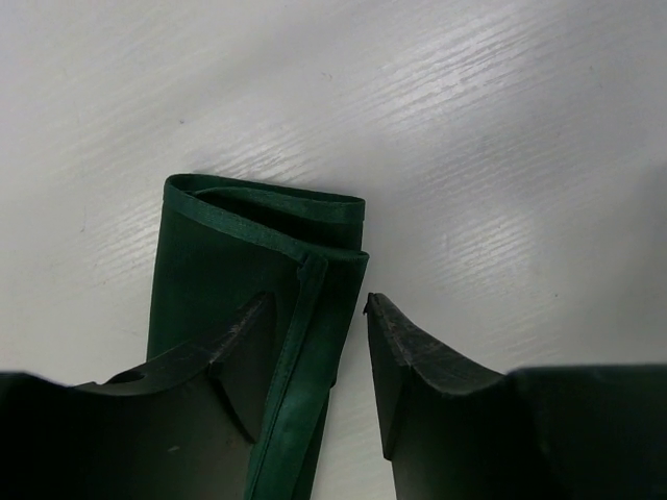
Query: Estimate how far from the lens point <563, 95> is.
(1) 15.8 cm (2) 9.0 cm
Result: 1
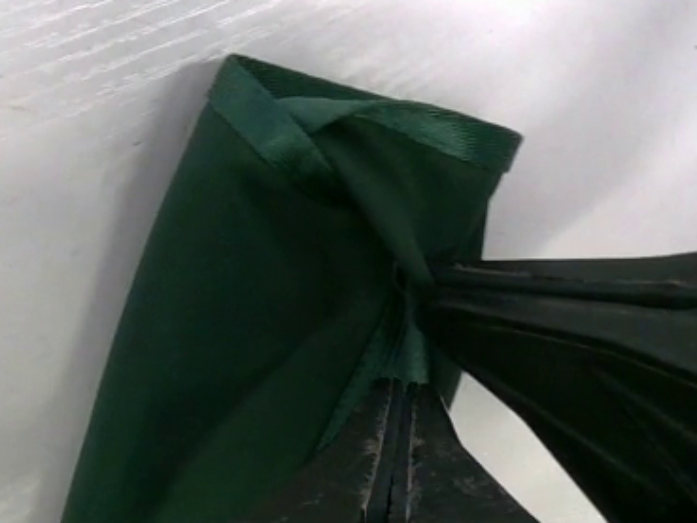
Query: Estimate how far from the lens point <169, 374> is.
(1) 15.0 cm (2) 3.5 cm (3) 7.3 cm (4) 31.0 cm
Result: 1
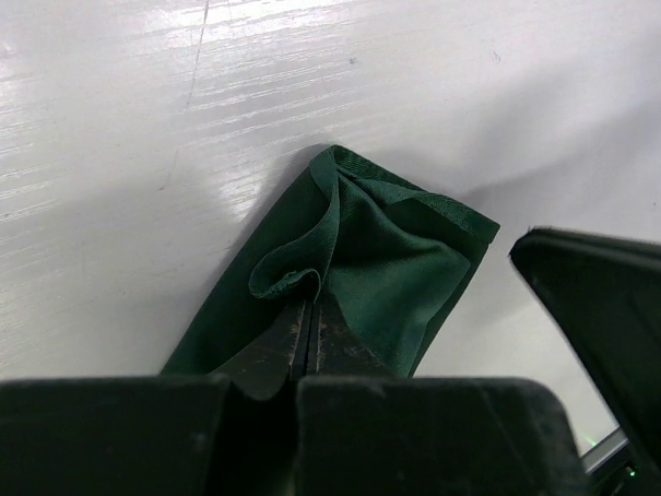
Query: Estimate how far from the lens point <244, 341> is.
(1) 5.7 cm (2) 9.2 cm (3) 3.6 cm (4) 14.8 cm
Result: 4
